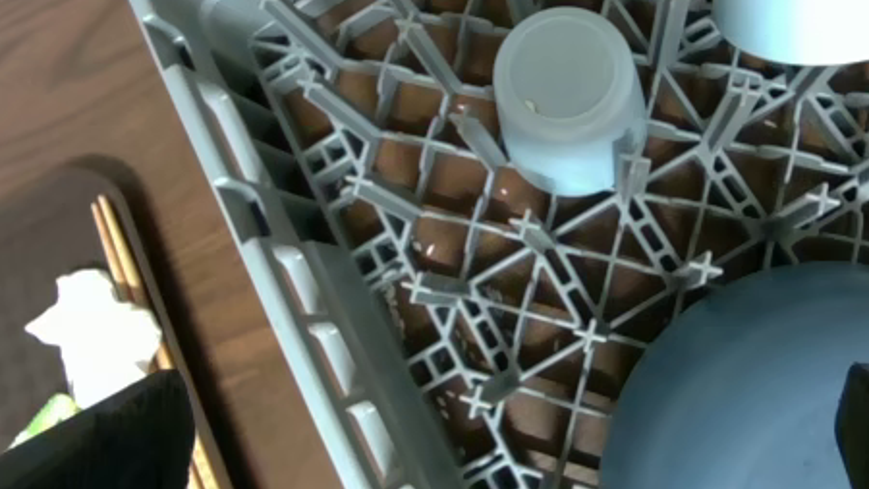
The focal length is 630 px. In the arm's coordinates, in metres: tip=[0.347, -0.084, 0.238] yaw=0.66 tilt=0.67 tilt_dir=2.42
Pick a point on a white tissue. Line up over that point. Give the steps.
White tissue: at (103, 331)
Where the gripper would land: (588, 366)
Error right in the image ≈ -0.278 m
Error up in the image ≈ 0.014 m
Image right, in the arm's axes = (cos(yaw), sin(yaw)) = (cos(0.66), sin(0.66)) = (0.790, 0.613)
Image up, in the arm's axes = (-sin(yaw), cos(yaw)) = (-0.613, 0.790)
Move = error right * image right + error up * image up = -0.278 * (0.790, 0.613) + 0.014 * (-0.613, 0.790) = (-0.228, -0.159) m
Target = tip + move = (0.347, -0.084) + (-0.228, -0.159) = (0.119, -0.243) m
Length of the move = sqrt((-0.228)^2 + (-0.159)^2) = 0.278 m
Already lined up (within 0.02 m)? 0.278 >= 0.02, so no
